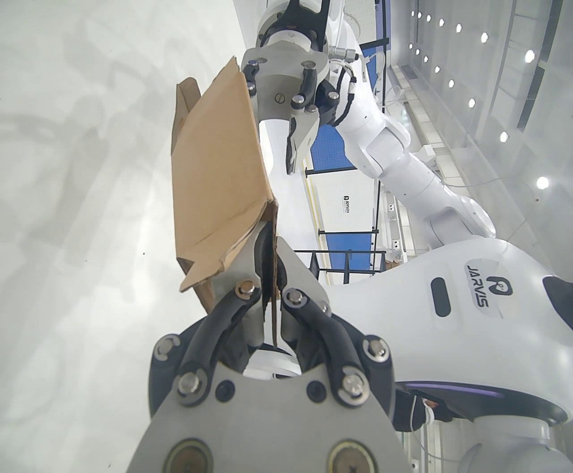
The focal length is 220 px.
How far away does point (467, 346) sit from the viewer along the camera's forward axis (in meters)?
0.283

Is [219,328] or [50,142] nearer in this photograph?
[219,328]

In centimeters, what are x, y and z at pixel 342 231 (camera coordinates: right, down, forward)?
(130.0, -16.2, 407.8)

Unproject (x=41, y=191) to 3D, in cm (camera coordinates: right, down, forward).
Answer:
(-21.0, -4.4, 17.8)

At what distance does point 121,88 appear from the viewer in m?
0.245

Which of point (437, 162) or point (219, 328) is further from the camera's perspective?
point (437, 162)

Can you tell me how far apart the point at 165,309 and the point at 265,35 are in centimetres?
35.9

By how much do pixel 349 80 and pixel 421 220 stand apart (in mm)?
405

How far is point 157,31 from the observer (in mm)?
285

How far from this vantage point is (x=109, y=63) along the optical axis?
0.751ft

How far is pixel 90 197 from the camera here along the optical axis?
21.9 cm

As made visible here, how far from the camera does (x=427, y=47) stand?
4740 mm

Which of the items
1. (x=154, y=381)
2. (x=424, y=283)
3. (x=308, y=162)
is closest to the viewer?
(x=154, y=381)

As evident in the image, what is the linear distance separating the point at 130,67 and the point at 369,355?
1.247 ft

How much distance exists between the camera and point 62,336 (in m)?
0.191

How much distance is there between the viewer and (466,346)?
11.19 inches

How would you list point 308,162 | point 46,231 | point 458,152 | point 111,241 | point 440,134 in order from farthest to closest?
1. point 440,134
2. point 458,152
3. point 308,162
4. point 111,241
5. point 46,231

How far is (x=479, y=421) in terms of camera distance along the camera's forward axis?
0.279 metres

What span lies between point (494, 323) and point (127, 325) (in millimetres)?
482

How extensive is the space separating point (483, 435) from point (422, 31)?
7.665m

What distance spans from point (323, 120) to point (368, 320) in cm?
38.4

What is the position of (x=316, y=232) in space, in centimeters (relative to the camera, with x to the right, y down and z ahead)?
(81.2, -14.6, 412.4)

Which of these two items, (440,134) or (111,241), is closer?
(111,241)
